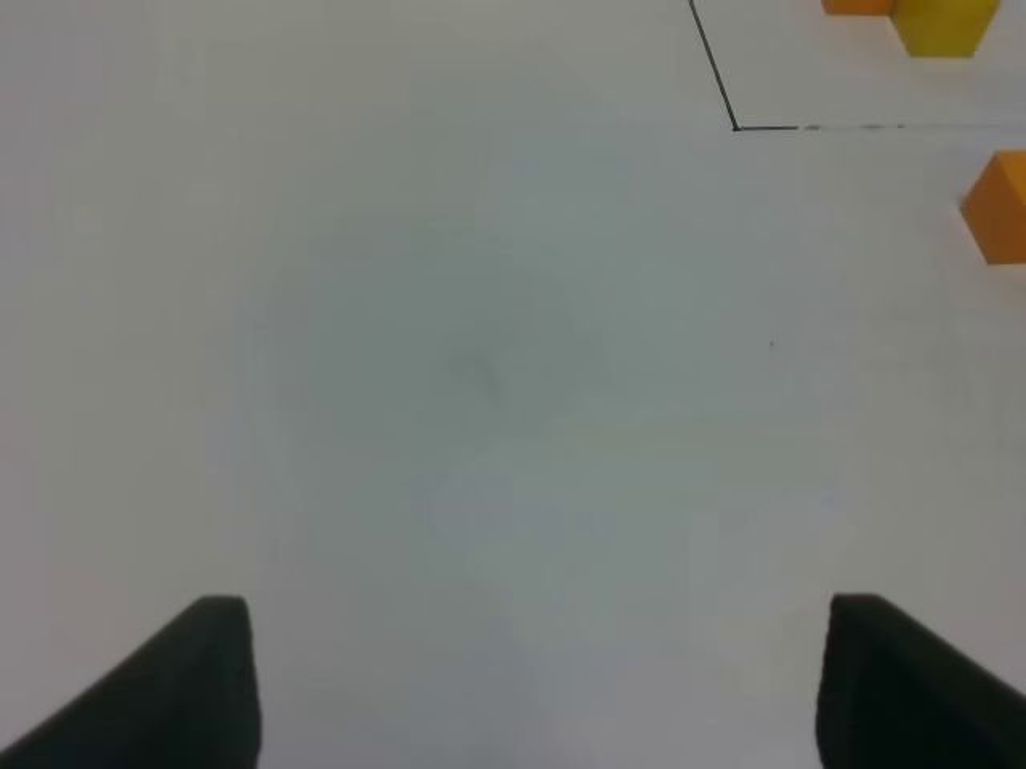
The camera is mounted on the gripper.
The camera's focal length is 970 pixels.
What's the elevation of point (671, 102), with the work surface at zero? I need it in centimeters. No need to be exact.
0
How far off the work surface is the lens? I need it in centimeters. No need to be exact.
33
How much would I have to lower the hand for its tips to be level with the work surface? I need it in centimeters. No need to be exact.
21
